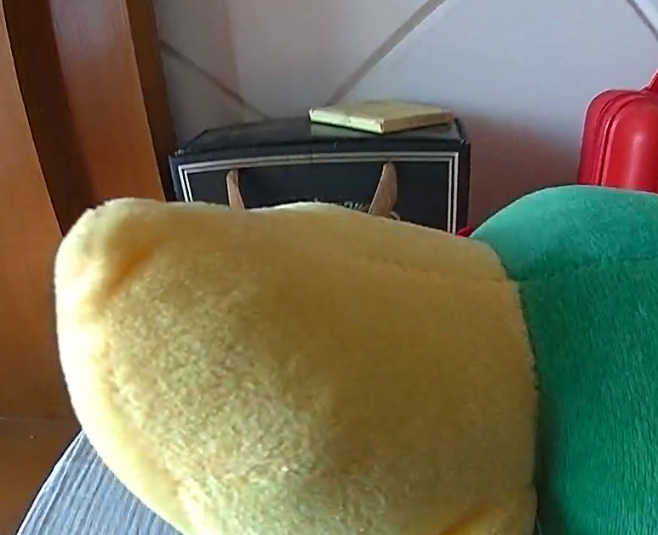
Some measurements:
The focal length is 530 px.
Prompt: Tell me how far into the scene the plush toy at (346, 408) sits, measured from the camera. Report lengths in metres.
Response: 0.063 m

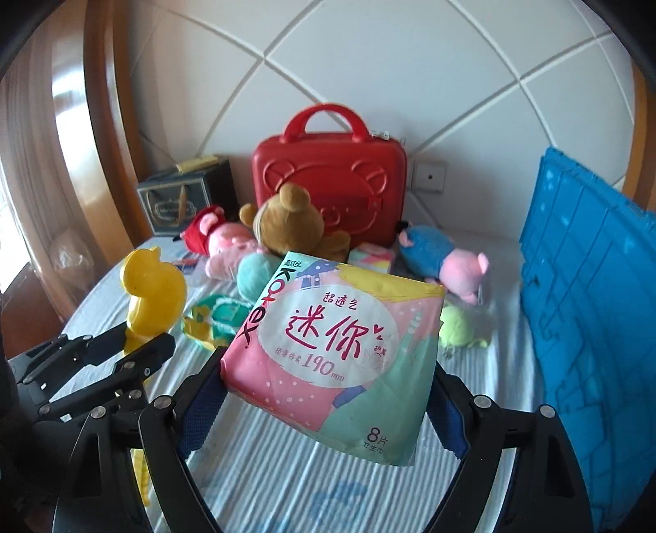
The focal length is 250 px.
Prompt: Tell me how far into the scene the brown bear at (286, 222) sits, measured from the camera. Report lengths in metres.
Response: 0.345 m

